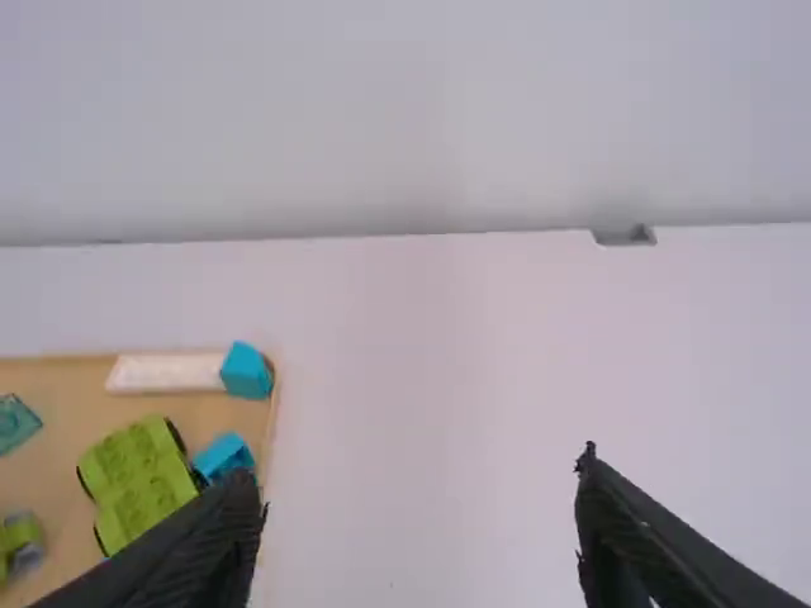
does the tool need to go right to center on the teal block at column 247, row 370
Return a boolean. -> false
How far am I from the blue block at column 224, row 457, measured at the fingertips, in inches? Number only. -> 10.5
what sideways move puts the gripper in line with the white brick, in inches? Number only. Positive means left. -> 7.9
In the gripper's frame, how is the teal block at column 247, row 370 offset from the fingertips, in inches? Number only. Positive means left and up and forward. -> (5.0, -5.2, 9.5)
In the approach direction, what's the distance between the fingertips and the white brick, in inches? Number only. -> 10.1
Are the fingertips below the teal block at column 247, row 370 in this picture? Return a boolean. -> true
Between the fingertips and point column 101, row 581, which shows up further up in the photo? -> the fingertips
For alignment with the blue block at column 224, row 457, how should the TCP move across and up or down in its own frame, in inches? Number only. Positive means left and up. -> (4.9, -6.1)
